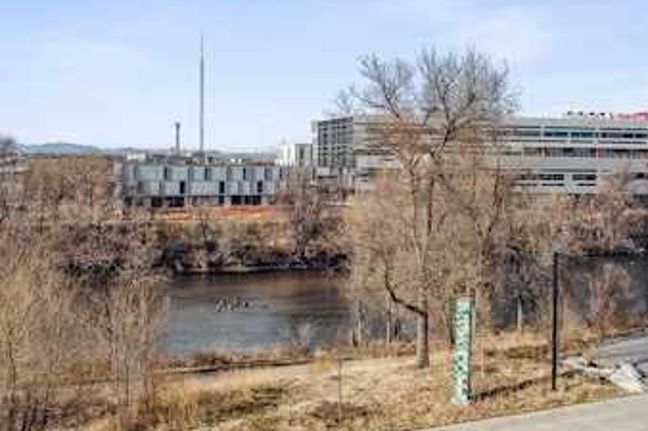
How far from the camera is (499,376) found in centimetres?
1804

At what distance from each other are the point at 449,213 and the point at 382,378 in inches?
250

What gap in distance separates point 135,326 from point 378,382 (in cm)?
616

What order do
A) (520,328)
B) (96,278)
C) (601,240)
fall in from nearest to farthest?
(520,328)
(96,278)
(601,240)

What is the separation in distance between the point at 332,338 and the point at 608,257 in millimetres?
34673

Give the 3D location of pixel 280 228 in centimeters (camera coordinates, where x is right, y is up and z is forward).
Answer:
(-359, -109, 6215)

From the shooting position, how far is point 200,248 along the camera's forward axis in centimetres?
5793

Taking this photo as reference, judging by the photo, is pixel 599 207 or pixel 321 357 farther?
pixel 599 207

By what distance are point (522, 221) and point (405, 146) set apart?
16207mm

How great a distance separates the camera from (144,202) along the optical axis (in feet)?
250

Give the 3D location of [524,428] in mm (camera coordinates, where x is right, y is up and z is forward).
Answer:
(3864, -4084, 14441)

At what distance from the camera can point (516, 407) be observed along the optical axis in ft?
51.3

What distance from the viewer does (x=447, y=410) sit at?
51.0ft

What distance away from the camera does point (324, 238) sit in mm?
59904

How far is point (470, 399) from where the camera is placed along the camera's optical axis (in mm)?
16136

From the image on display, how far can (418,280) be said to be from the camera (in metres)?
21.2

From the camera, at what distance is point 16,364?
14.2 m

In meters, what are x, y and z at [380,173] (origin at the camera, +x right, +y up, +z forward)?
(2.38, 1.78, 30.83)

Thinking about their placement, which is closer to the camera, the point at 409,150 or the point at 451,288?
the point at 409,150

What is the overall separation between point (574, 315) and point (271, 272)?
1017 inches

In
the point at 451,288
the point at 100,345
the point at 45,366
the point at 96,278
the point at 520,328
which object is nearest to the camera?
the point at 45,366

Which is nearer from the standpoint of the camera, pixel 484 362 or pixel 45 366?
pixel 45 366

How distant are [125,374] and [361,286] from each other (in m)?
15.5
